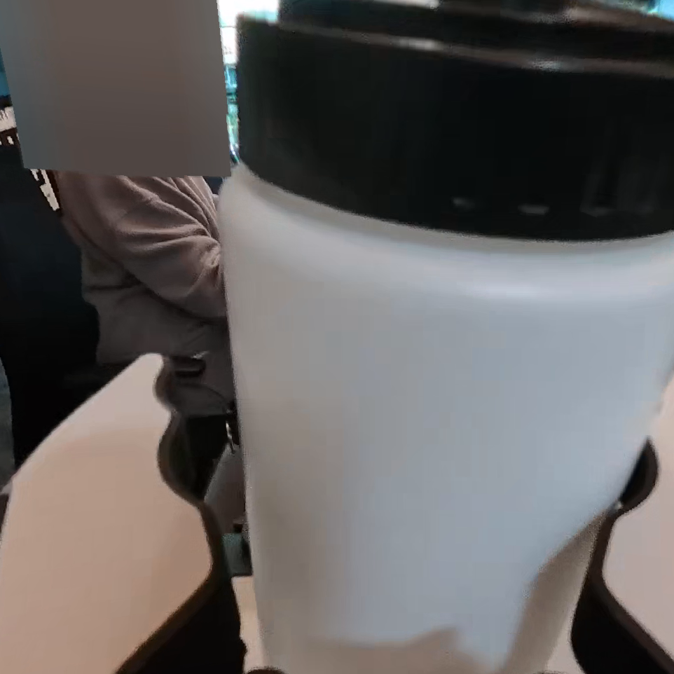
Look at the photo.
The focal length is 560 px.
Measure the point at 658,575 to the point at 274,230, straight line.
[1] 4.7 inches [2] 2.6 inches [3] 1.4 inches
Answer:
[2]
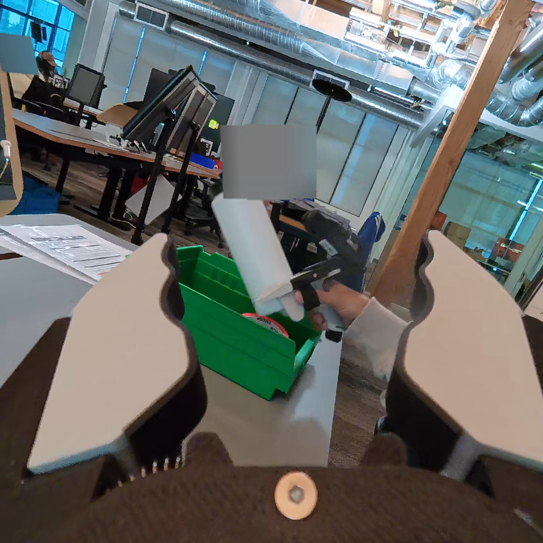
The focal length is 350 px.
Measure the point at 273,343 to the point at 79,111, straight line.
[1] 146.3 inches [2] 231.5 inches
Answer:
[1]
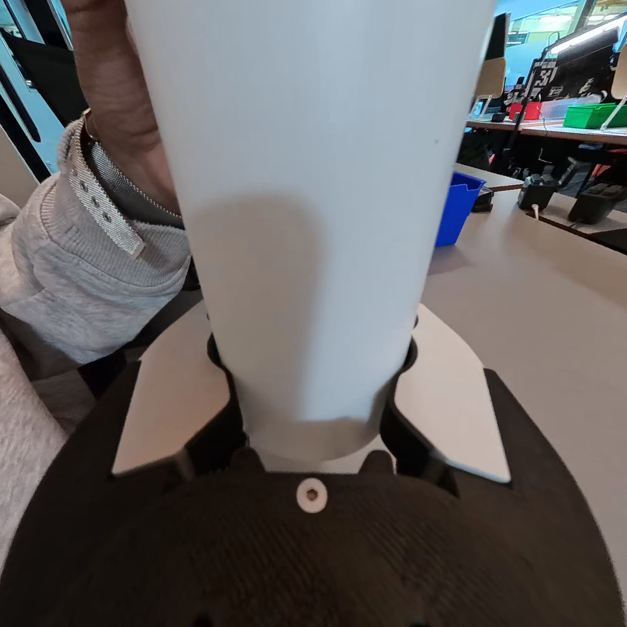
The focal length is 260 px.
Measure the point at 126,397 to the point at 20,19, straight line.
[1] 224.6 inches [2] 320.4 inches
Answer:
[1]
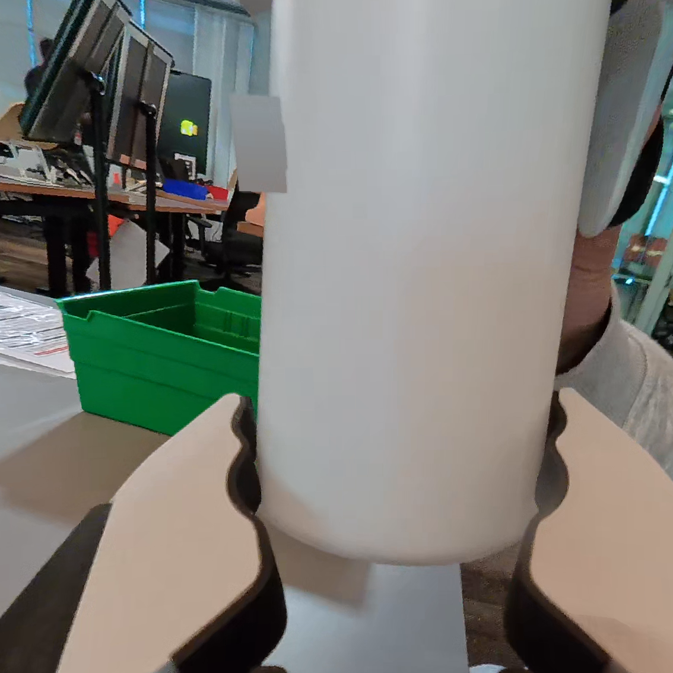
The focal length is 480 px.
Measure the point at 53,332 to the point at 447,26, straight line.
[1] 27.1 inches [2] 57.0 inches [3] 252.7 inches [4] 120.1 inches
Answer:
[1]
